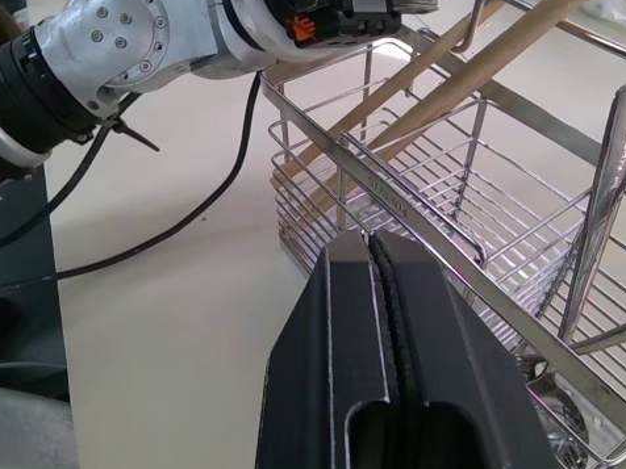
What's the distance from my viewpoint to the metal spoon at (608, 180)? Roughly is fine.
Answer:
18cm.
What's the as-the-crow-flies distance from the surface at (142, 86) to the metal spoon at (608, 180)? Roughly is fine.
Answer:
I'd say 21cm.
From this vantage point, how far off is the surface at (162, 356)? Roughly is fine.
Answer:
Maybe 30cm.
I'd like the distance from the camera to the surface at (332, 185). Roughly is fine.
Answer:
26cm, roughly.
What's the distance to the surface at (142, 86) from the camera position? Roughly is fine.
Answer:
The depth is 25cm.
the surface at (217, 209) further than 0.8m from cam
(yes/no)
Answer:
no
